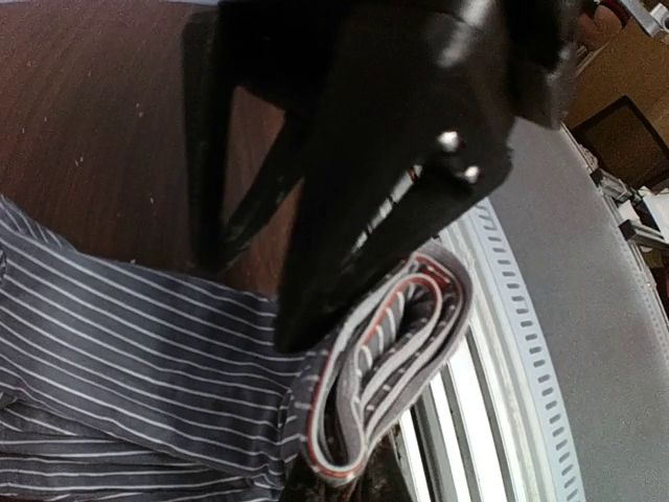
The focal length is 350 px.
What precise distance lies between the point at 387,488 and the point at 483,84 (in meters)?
0.079

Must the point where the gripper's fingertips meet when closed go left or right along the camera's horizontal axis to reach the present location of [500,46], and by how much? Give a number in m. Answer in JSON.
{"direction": "right", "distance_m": 0.025}

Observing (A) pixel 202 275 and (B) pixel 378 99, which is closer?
(B) pixel 378 99

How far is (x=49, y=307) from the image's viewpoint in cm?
11.1

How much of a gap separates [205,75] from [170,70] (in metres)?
0.216

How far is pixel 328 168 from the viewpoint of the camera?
59 mm

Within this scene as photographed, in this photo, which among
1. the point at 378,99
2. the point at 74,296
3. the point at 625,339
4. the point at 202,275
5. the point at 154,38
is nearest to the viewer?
the point at 378,99

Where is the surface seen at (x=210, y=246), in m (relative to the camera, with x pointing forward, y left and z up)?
(0.106, 0.042, 0.005)

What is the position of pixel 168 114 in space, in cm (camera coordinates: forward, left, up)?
(21.3, 12.4, 10.3)

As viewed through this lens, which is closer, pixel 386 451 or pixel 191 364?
pixel 386 451

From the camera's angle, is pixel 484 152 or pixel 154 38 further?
pixel 154 38

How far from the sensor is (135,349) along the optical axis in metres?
0.122

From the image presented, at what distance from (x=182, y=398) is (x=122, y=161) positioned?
149 millimetres

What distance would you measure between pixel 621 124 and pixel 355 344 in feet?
5.608

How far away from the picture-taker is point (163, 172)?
0.190 metres

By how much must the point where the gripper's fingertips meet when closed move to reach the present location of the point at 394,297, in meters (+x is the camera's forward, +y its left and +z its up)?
(0.000, -0.013, 0.042)

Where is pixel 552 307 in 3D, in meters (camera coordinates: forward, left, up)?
(0.277, -0.187, -0.042)

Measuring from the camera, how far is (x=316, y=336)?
9.0 cm

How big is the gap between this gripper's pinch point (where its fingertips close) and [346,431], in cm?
2.9

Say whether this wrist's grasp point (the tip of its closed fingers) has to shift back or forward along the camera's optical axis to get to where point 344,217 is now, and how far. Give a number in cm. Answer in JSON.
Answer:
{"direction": "back", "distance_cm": 3.3}

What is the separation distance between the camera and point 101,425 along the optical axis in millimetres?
103

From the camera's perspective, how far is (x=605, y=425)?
236 mm

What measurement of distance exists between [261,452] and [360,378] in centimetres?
6.6

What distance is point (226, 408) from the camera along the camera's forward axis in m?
0.122

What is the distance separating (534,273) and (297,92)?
0.275m

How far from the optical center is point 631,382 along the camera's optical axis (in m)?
0.287

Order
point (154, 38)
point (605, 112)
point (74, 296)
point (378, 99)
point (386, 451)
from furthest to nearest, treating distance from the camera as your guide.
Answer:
point (605, 112)
point (154, 38)
point (74, 296)
point (386, 451)
point (378, 99)
